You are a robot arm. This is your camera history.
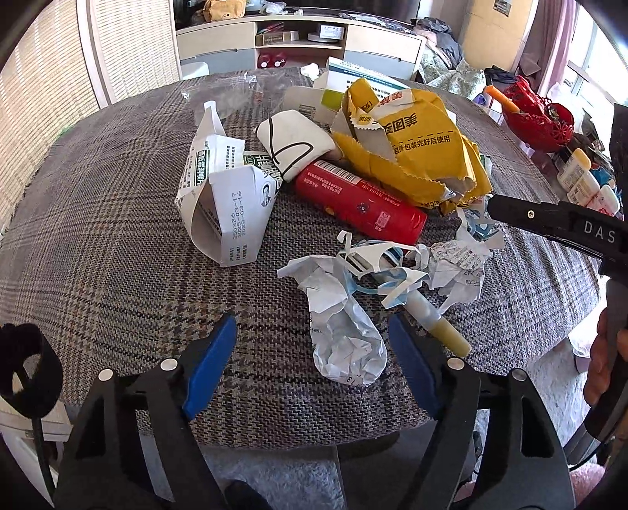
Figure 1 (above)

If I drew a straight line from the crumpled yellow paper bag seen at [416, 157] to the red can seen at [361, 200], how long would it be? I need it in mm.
About 46 mm

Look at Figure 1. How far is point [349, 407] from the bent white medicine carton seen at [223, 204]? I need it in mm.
About 124 mm

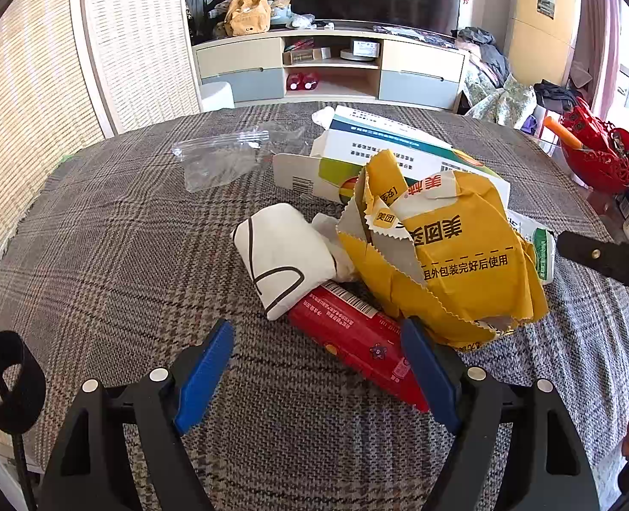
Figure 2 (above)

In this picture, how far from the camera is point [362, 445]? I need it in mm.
About 108 mm

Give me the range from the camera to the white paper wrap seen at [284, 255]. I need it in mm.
About 140 mm

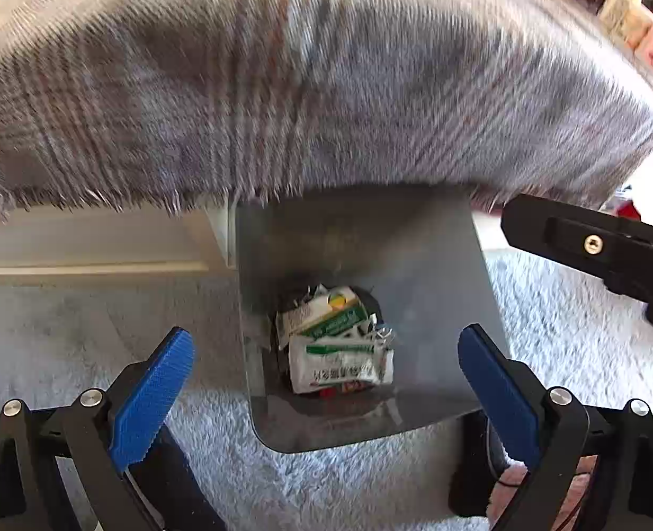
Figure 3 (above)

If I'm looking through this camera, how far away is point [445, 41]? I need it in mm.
About 119 mm

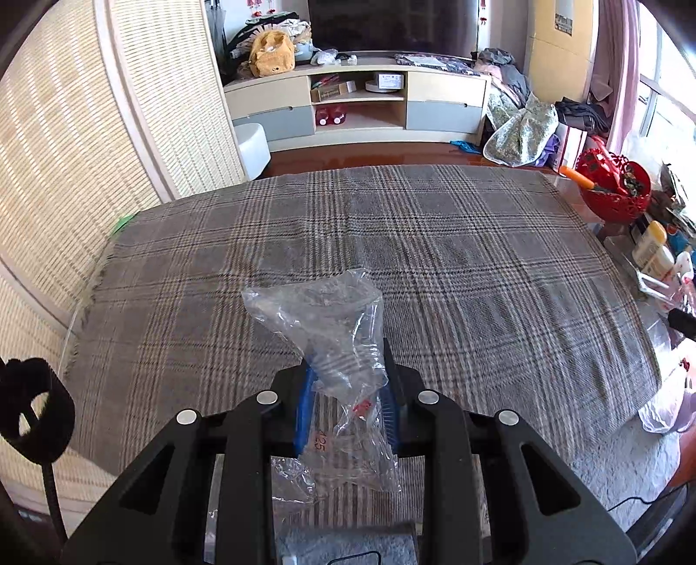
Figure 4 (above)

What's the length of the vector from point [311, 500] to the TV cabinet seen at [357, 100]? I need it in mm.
About 1553 mm

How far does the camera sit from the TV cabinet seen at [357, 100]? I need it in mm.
About 1206 mm

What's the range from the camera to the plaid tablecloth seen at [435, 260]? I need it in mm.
About 333 mm

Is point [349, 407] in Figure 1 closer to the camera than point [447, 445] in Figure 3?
Yes

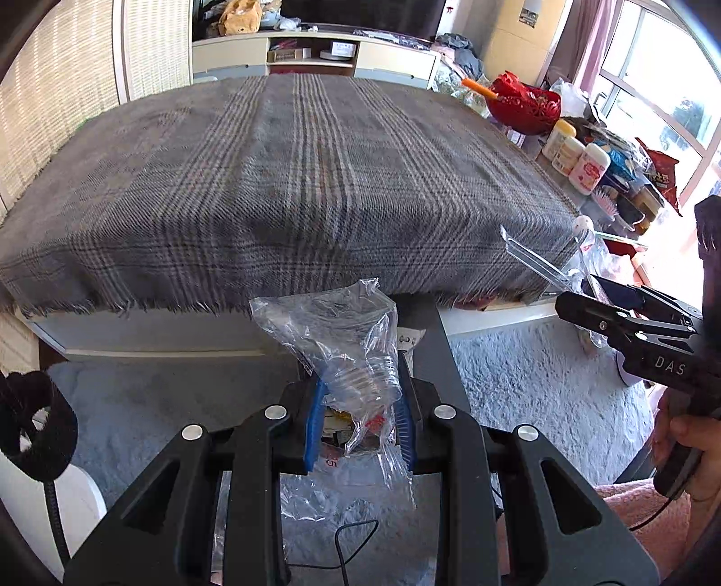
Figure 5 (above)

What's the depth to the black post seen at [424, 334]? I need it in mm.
About 370 mm

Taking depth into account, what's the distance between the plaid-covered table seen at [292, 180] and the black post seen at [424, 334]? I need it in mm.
About 258 mm

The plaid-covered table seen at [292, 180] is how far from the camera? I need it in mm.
About 227 mm

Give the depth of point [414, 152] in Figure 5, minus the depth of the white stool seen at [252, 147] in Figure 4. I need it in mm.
-749 mm

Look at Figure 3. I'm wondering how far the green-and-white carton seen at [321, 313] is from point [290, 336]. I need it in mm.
About 25 mm

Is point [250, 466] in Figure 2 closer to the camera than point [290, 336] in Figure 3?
Yes

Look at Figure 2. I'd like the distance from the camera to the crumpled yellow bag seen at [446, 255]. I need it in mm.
About 100 mm

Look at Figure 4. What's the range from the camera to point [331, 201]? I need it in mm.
About 418 mm

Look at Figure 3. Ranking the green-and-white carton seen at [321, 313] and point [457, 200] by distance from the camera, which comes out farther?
Point [457, 200]

